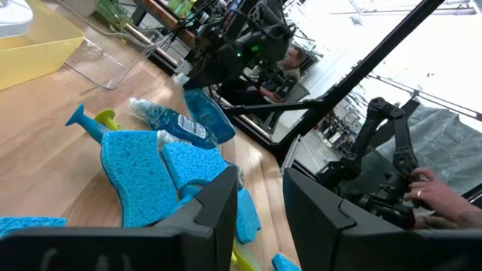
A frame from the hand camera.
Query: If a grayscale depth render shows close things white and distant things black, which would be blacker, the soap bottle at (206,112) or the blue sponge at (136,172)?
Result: the soap bottle
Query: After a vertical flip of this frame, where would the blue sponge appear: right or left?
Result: left
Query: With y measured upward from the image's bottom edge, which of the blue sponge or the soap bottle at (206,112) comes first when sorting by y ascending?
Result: the blue sponge
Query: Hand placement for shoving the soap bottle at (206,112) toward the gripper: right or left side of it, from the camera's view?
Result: left
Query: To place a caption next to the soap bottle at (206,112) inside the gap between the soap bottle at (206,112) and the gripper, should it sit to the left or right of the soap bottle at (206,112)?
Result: right
